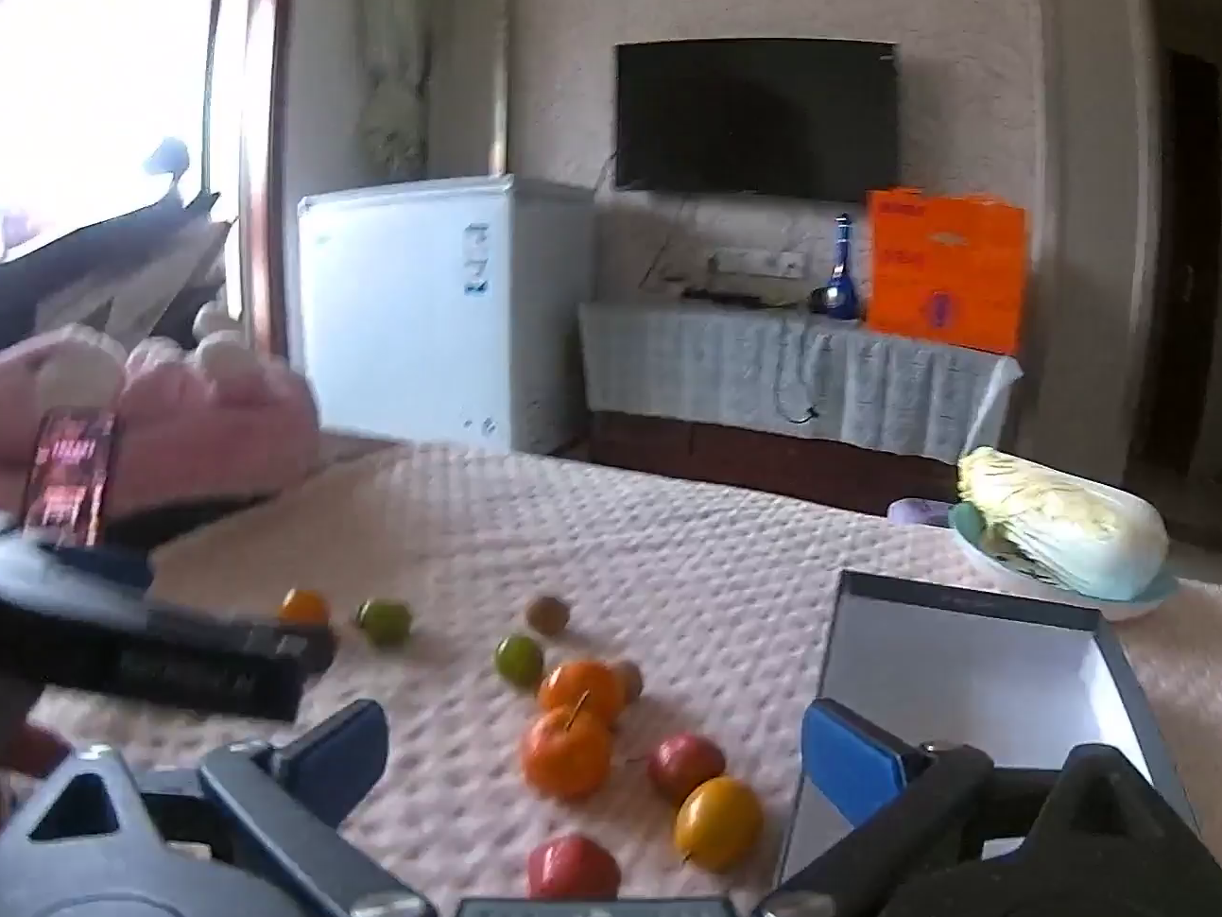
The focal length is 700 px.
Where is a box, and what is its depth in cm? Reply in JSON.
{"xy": [1012, 678], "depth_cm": 35.4}
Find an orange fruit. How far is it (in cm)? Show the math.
Pixel: (582, 678)
Edges: (544, 679), (626, 700)
Size in the image = sqrt((626 - 544)^2 + (700 - 679)^2) = 85 px
Physical size: about 3.9 cm
Depth = focal length * physical size / size in the image = 700 * 3.9 / 85 = 32.1 cm
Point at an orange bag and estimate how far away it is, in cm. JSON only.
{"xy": [950, 259], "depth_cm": 145.7}
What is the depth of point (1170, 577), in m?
0.405
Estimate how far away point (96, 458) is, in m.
0.455
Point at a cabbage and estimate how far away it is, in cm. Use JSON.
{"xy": [1102, 541], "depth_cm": 40.3}
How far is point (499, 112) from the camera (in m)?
2.211
